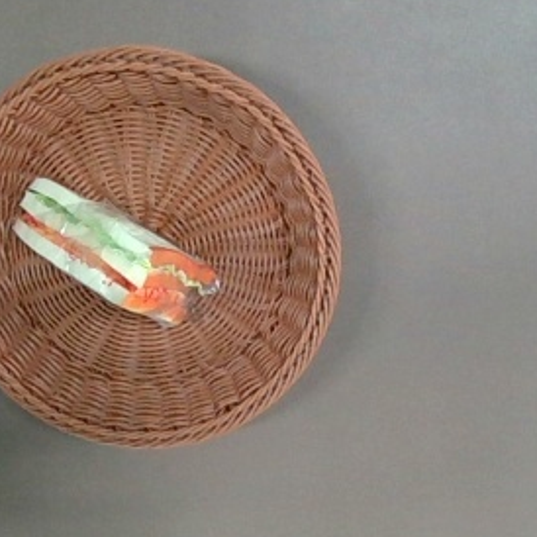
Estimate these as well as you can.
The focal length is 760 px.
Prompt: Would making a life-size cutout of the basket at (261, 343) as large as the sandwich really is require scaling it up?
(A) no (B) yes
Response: A

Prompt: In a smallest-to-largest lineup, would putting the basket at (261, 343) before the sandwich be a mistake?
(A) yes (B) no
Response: A

